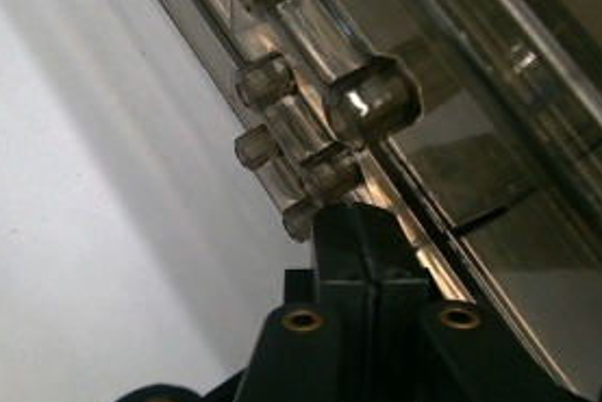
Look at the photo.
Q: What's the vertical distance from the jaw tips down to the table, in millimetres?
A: The drop is 38 mm.
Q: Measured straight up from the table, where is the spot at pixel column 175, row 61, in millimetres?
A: It's 0 mm up.
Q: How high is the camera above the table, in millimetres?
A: The camera is at 147 mm.
